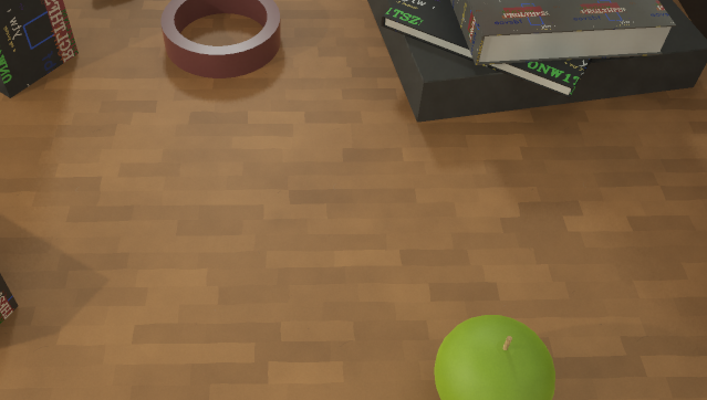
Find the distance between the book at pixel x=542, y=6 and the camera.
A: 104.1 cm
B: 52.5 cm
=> B
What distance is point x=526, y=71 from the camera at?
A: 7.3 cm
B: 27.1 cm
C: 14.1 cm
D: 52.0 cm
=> D
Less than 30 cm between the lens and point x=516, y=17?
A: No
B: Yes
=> A
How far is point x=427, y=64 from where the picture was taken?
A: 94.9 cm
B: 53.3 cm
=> B
